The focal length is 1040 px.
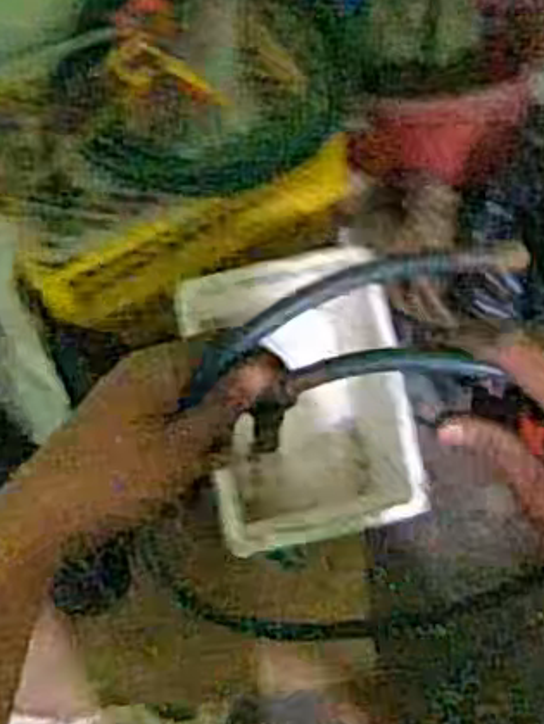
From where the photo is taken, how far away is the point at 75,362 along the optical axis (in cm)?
135.4

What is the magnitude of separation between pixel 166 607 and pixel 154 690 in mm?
106

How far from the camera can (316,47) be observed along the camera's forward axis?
4.592 feet

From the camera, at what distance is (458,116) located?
1405 millimetres

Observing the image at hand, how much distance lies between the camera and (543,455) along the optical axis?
424mm

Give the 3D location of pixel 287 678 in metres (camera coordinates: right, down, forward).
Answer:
(0.021, 0.410, 1.357)

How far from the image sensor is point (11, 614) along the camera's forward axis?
1367 millimetres

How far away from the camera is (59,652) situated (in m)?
1.392

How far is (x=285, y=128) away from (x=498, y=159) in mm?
294

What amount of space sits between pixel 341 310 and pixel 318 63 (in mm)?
338

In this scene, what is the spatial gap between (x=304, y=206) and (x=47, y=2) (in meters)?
0.424

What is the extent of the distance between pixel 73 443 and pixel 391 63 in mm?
667

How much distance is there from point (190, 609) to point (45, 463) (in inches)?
10.63

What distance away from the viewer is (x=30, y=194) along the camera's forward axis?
1.293 meters

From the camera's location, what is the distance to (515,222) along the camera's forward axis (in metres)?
1.389

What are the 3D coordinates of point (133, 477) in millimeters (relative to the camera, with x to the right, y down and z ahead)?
(-182, 154, 1406)

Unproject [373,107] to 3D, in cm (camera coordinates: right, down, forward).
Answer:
(14.1, -35.1, 142.1)

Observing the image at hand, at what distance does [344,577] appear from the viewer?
134.9cm
